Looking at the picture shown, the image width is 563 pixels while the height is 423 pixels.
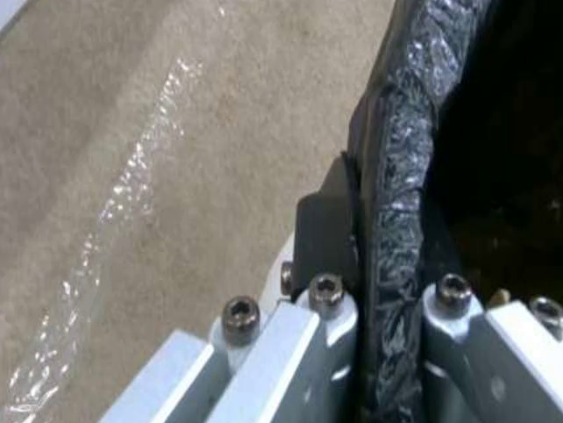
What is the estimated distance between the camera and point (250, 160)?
615mm

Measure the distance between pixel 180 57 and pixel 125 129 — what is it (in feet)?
0.402

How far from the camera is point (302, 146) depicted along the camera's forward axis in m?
0.651

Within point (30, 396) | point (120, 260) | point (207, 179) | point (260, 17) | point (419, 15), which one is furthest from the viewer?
point (260, 17)

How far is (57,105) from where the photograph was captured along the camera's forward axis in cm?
55.7

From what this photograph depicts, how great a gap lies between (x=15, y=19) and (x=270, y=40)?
0.349 m

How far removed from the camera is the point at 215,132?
61.2cm

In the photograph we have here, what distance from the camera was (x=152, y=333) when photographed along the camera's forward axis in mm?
500

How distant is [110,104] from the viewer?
579 millimetres

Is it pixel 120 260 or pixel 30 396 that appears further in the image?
pixel 120 260

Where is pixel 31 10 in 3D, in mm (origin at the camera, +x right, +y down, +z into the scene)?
(-330, -201, 588)

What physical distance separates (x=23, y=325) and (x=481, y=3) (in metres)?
0.492

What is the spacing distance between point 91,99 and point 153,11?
0.487 feet

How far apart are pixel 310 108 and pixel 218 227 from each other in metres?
0.221

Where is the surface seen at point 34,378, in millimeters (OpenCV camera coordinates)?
(-244, 124, 454)

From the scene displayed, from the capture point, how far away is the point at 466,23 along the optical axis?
0.377 ft

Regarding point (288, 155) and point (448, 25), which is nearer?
point (448, 25)

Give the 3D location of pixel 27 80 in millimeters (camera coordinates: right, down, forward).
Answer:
(-314, -123, 555)

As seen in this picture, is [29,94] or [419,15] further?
[29,94]

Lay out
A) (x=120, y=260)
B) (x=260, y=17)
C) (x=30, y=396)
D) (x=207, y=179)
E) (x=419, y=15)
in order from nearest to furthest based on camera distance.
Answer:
(x=419, y=15), (x=30, y=396), (x=120, y=260), (x=207, y=179), (x=260, y=17)

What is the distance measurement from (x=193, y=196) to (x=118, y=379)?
7.31 inches

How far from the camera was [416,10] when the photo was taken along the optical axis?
0.113 metres

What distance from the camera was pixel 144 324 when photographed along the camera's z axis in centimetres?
50.0
